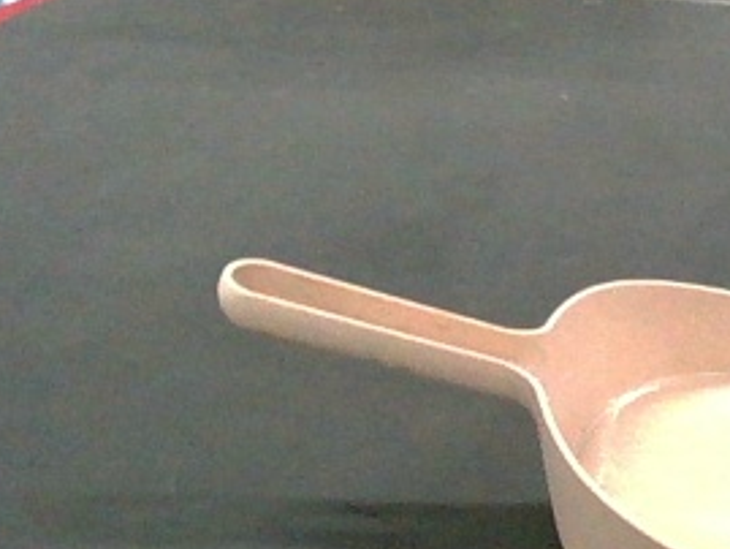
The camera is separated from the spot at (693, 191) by 77.3 cm.
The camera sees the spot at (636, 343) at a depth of 50.2 cm.
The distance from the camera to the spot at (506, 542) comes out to 41.5 cm.
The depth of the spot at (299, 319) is 43.4 cm.
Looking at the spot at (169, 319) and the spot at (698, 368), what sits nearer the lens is the spot at (698, 368).
